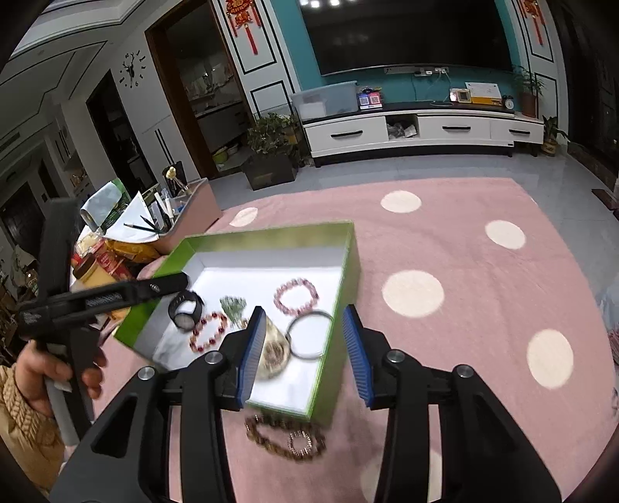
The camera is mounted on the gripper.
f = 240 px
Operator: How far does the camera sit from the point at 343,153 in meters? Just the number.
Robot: 1.70
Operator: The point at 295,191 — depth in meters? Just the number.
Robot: 1.60
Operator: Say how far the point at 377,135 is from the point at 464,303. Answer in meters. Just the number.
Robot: 1.61
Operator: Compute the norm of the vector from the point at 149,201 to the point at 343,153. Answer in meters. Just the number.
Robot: 1.50
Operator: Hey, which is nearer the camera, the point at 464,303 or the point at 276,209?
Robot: point at 464,303
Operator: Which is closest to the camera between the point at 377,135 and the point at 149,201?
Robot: point at 149,201
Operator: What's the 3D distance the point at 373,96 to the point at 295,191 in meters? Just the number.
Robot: 0.92
